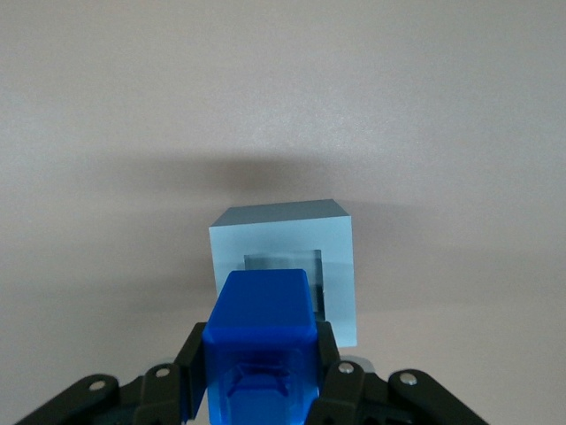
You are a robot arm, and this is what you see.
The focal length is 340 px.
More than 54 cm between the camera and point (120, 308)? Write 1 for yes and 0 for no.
0
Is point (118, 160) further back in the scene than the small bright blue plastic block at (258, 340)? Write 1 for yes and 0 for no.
1
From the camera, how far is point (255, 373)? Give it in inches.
5.1 in
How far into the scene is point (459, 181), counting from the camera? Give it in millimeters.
291 mm
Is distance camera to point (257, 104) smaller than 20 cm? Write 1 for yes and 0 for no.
0
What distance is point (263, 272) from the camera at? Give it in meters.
0.196 m
